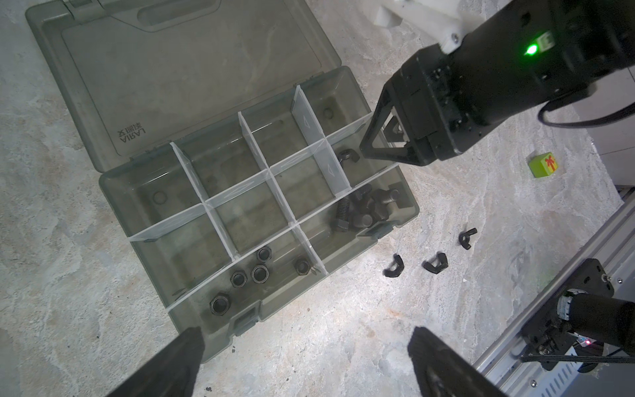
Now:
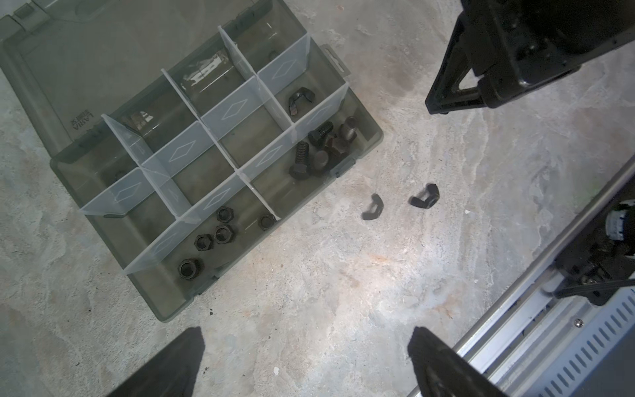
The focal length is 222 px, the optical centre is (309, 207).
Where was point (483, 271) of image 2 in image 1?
[471, 333]
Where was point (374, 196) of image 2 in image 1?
[396, 255]
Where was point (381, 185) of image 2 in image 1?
[402, 246]
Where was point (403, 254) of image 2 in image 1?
[413, 311]
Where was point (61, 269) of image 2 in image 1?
[71, 286]
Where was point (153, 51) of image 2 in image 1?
[214, 78]
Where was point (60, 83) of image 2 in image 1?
[108, 86]
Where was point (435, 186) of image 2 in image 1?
[444, 255]
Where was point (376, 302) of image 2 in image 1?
[386, 352]
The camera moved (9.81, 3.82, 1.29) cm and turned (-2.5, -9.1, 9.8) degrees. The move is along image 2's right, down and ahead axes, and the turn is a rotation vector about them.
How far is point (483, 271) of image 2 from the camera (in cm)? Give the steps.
Match in image 1: (471, 333)
Lens distortion: small, but non-square pixels can throw off triangulation
Depth ~ 28.2 cm
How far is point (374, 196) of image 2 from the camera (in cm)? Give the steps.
Match in image 1: (396, 255)
Lens distortion: small
Without the rotation = (396, 255) rotated by (2.5, 9.1, -9.8) degrees = (446, 229)
Shift in x = 446 - 374 = 72 px
Pixels from centre = 446 - 309 = 137 px
Depth = (focal length * move right - pixels from centre * move ahead) / shift = (222 * 9.81 - 137 * 1.29) / 72 = (2177.82 - 176.73) / 72 = 2001.09 / 72 = 27.8 cm
